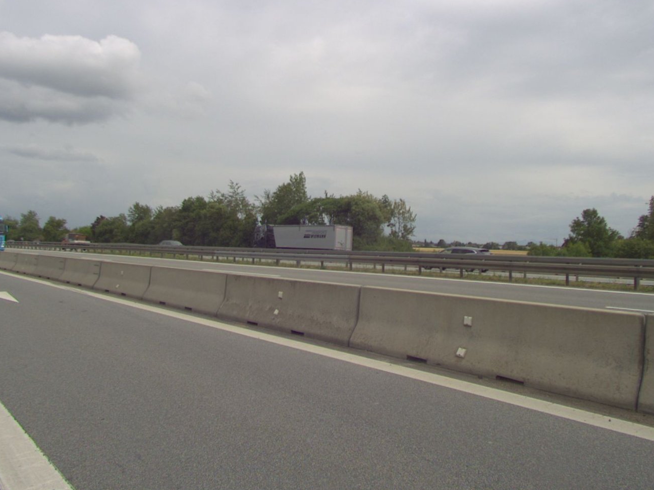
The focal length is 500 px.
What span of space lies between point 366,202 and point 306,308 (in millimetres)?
57533

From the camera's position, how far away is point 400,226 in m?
67.4

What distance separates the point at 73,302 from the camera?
1208 centimetres

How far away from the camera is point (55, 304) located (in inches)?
452

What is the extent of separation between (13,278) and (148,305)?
11533mm

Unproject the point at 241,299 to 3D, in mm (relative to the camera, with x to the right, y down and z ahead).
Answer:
(-1557, 964, 9152)

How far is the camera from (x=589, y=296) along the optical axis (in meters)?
14.0

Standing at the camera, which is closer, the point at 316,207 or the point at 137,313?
the point at 137,313

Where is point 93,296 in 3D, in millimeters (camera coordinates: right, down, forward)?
(-6191, 1311, 13231)

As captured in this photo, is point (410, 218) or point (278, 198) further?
point (278, 198)

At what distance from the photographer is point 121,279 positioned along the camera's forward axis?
44.1ft

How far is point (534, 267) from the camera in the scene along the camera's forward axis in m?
17.7

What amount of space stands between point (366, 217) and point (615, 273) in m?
46.0

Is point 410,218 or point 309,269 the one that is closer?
point 309,269

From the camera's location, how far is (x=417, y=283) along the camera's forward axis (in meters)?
17.8

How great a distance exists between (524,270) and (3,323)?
51.0 ft

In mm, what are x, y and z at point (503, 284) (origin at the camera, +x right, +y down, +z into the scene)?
(6269, 1340, 18166)

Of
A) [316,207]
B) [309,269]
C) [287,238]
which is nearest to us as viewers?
[309,269]

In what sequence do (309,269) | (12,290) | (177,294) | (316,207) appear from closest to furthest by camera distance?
(177,294) < (12,290) < (309,269) < (316,207)

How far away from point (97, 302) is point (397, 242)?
181 feet

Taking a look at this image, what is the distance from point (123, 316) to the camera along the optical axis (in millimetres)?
9724

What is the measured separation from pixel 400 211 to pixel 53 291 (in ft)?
180

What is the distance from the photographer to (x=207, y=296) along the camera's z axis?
33.0 feet
